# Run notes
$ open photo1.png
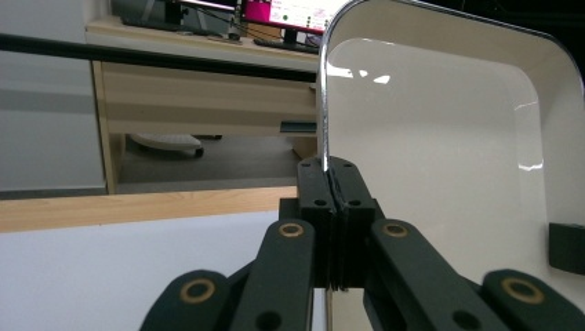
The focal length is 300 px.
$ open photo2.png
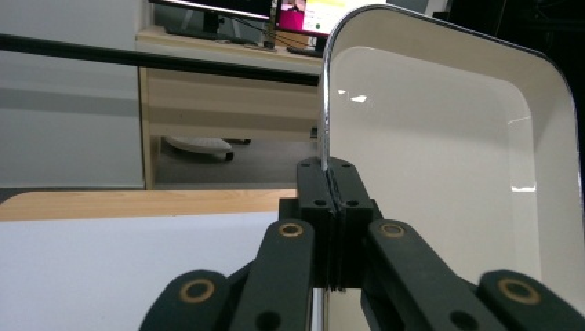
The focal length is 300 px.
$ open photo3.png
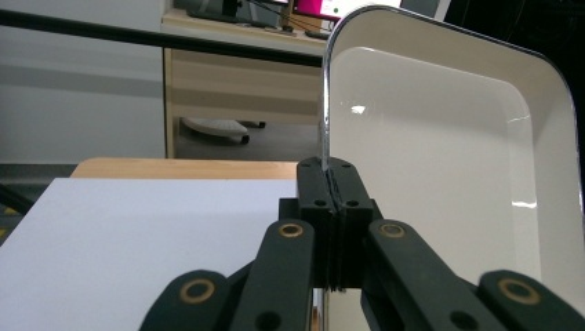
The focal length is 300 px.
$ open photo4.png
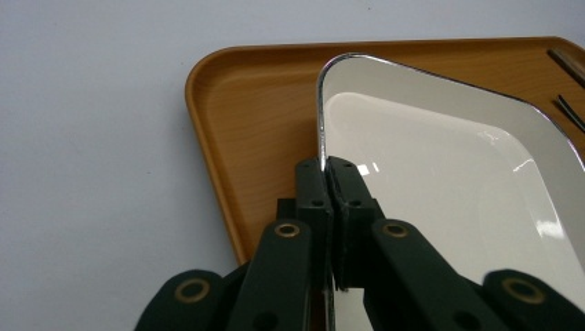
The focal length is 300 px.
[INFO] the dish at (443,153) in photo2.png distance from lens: 179 millimetres
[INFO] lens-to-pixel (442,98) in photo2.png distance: 187 millimetres
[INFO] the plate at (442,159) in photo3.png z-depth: 178 millimetres
